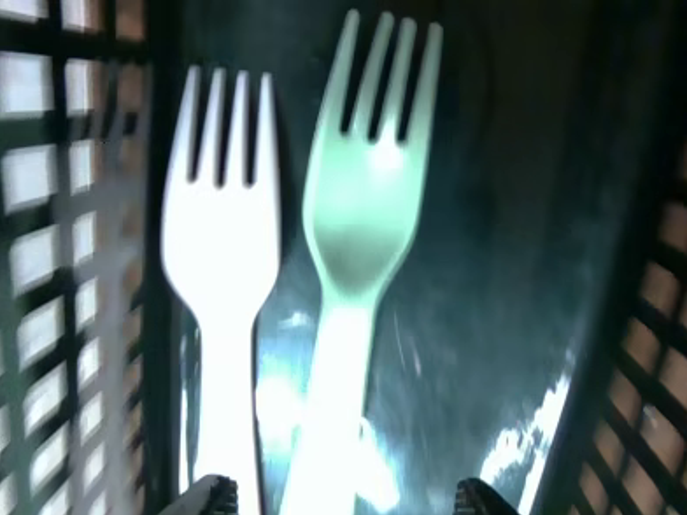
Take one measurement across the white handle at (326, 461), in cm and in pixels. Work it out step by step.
Real size: about 1.7 cm
Edges: (292, 457), (355, 465)
Apparent size = sqrt((355 - 292)^2 + (465 - 457)^2) = 64 px
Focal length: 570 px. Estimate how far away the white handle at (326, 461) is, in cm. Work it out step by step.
Depth = focal length * real size / apparent size = 570 * 1.7 / 64 = 15.1 cm
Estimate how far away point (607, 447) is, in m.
0.12
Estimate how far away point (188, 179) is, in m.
0.12
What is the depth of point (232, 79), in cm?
12.1
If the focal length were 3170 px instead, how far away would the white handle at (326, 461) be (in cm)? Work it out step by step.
Depth = focal length * real size / apparent size = 3170 * 1.7 / 64 = 84.2 cm
